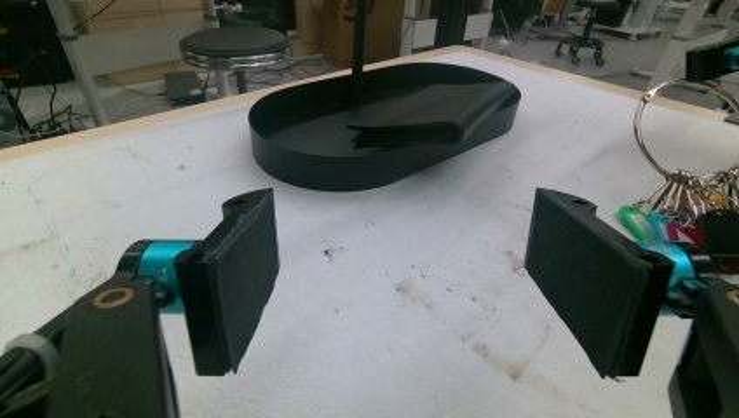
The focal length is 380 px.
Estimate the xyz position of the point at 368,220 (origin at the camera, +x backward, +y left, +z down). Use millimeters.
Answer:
(-259, 1, 8)

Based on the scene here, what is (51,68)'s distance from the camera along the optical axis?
1.999 metres

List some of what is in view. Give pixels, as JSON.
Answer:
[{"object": "ring", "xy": [657, 119]}]

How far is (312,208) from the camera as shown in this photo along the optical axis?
267 millimetres

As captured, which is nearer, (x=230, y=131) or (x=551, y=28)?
(x=230, y=131)

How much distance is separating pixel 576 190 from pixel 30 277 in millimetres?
368

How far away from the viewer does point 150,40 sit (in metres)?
1.559

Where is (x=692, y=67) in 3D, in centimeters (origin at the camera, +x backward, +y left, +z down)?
(-28.7, -24.7, -10.9)

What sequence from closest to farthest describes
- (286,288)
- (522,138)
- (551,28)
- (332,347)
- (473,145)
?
(332,347), (286,288), (473,145), (522,138), (551,28)

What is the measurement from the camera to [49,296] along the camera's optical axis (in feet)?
0.641

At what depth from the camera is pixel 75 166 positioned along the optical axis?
0.976 feet

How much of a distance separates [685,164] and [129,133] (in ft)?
1.686

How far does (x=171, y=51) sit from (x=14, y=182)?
64.30 inches

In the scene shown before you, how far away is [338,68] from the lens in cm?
257.7

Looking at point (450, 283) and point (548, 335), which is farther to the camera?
point (450, 283)

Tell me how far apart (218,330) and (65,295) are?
184mm

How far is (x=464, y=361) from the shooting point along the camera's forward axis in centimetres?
17.7

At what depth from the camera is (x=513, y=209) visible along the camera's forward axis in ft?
0.909
